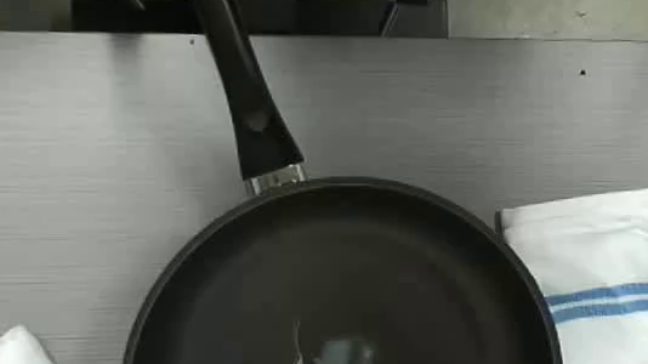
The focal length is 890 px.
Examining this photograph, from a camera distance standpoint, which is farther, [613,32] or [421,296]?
[613,32]

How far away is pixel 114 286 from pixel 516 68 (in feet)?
1.117

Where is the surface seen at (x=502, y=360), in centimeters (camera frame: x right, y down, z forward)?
(13.3, 13.4, 64.6)

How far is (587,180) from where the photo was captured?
2.238 feet

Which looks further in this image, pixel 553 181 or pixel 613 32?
pixel 613 32

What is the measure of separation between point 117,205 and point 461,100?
0.872 feet

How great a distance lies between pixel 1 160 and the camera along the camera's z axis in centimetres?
66.3

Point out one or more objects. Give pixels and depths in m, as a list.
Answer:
- black pan (358, 286): 0.664 m
- neatly folded white towel (613, 346): 0.661 m

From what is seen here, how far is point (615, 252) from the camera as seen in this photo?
2.175ft

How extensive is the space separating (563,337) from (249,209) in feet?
0.841

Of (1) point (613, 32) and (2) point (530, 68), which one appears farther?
(1) point (613, 32)

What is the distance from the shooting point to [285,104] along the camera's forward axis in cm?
67.5

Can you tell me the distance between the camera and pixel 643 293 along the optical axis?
2.173 ft

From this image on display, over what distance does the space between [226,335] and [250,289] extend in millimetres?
38

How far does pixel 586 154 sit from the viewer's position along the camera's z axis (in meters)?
0.682

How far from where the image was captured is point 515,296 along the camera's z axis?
62.9 cm

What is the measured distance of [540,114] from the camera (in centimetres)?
68.3

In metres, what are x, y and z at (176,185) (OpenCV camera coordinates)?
(-0.105, 0.004, 0.669)
